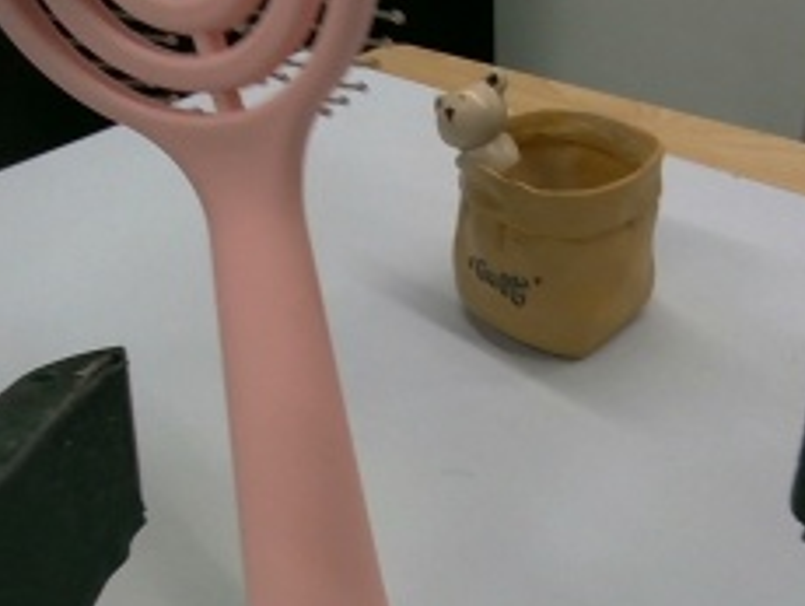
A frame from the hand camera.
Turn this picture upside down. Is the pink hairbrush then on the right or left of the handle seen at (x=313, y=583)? Right
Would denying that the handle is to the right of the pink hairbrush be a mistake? Yes
